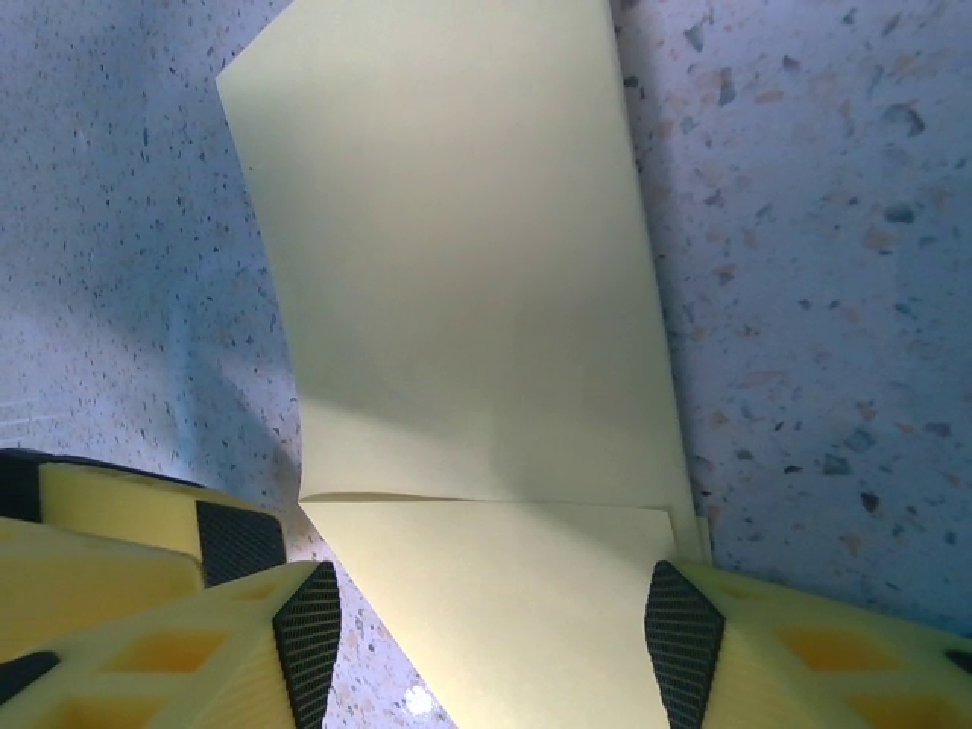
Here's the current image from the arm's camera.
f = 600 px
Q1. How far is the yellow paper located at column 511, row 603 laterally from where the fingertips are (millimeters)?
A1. 3 millimeters to the right.

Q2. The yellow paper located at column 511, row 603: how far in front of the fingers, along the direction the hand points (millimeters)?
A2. 14 millimeters.

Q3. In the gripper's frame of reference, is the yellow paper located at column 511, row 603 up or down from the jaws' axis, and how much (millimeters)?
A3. 18 millimeters down.

